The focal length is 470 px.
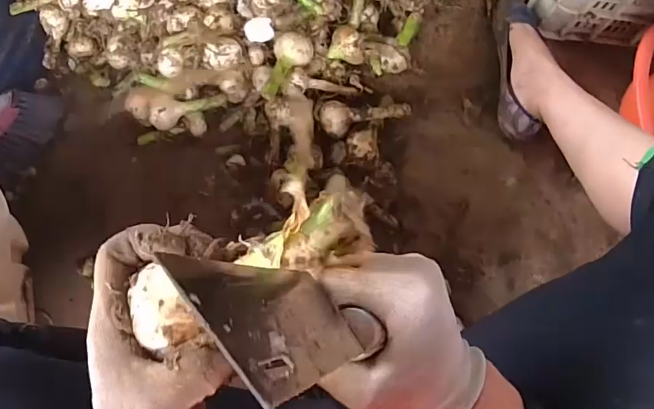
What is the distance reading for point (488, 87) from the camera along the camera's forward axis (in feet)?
2.367

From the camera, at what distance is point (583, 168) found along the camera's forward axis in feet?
1.691

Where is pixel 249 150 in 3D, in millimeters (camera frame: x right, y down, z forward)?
(-117, -84, 711)

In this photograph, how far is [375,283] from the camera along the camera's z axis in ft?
0.738

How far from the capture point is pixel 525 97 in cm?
63.7

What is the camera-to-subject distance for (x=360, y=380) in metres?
0.219

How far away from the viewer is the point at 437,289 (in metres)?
0.231

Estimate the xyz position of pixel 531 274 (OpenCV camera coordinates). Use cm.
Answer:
(32.5, 9.7, 68.2)

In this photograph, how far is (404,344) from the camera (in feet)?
0.713

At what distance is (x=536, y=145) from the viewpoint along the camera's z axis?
70.4 cm

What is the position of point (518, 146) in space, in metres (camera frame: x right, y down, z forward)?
(0.308, -0.099, 0.707)

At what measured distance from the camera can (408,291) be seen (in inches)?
8.62
